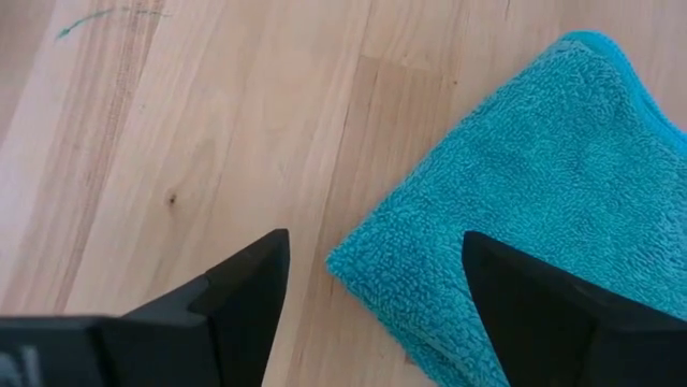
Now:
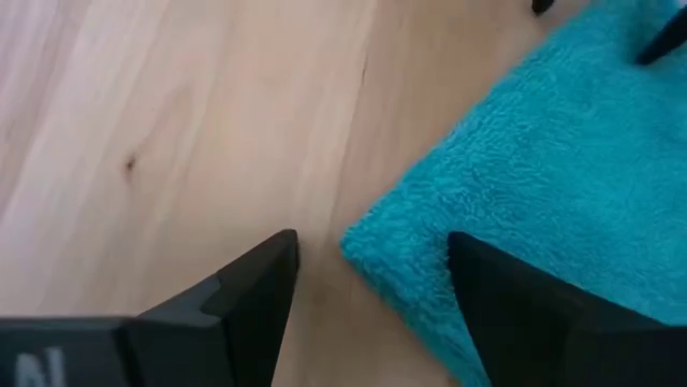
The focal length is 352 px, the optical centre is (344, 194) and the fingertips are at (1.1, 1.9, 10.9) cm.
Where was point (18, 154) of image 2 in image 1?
[95, 194]
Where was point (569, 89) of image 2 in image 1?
[504, 134]
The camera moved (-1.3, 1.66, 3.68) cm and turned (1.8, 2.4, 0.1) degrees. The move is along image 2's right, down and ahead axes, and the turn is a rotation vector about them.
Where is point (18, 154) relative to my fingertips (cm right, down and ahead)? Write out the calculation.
Same point in image 1: (95, 194)
Lens distortion: small
With the camera's turn undone = (95, 194) rotated by (-1.8, -2.4, -0.1) degrees = (72, 206)
Shift in x = 72 - 18 = 54 px
Pixels from centre = 72 - 344 = -272 px
Depth = (focal length * move right - pixels from centre * move ahead) / shift = (352 * (-1.3) - (-272) * 3.68) / 54 = (-457.6 - (-1000.96)) / 54 = 543.36 / 54 = 10.1 cm
Right of the camera = (x - centre x) * depth / focal length = (18 - 344) * 10.1 / 352 = -9.4 cm
Down from the camera = (y - centre y) * depth / focal length = (154 - 194) * 10.1 / 352 = -1.1 cm
From the fingertips = (right, down, depth) - fingertips = (-9.4, -1.1, 10.1) - (1.1, 1.9, 10.9) = (-10.5, -3.0, -0.8) cm
Between the fingers? no
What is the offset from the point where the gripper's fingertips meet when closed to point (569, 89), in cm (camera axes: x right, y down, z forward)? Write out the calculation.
Same point in image 1: (504, 134)
Lens distortion: small
With the camera's turn undone = (504, 134) rotated by (-1.8, -2.4, -0.1) degrees = (486, 146)
Shift in x = 486 - 569 = -83 px
Pixels from centre = 486 - 344 = 142 px
Depth = (focal length * move right - pixels from centre * move ahead) / shift = (352 * (-1.3) - 142 * 3.68) / (-83) = (-457.6 - 522.56) / (-83) = -980.16 / (-83) = 11.8 cm
Right of the camera = (x - centre x) * depth / focal length = (569 - 344) * 11.8 / 352 = 7.5 cm
Down from the camera = (y - centre y) * depth / focal length = (89 - 194) * 11.8 / 352 = -3.5 cm
From the fingertips = (right, down, depth) - fingertips = (7.5, -3.5, 11.8) - (1.1, 1.9, 10.9) = (6.4, -5.4, 0.9) cm
Between the fingers? no
